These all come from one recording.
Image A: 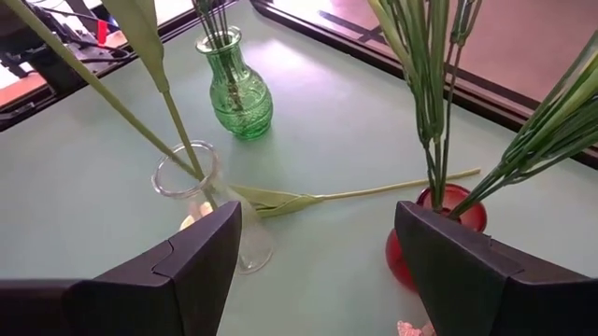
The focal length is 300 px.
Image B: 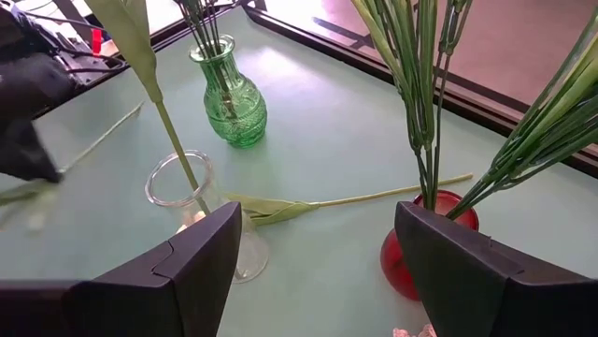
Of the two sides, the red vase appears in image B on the right.
